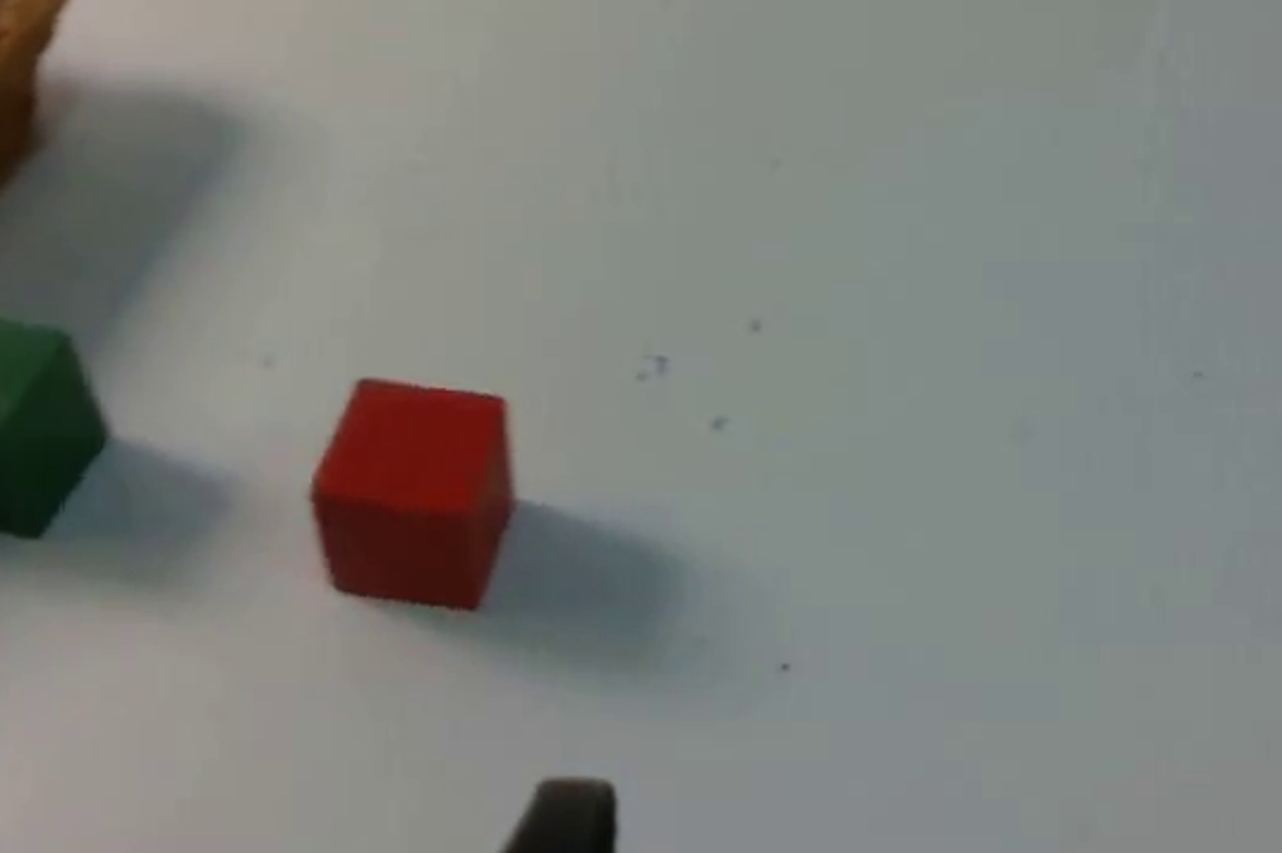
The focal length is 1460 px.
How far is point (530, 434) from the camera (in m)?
0.523
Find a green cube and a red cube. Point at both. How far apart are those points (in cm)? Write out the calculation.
Green cube: at (8, 430), depth: about 45.9 cm
Red cube: at (413, 482), depth: about 44.1 cm
Difference in the image plane: about 13.0 cm
Depth difference = 45.9 - 44.1 = 1.8 cm
Distance = sqrt(difference in the image plane^2 + depth difference^2) = sqrt(13.0^2 + 1.8^2) = 13.1 cm
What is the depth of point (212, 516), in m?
0.497
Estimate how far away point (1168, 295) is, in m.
0.573
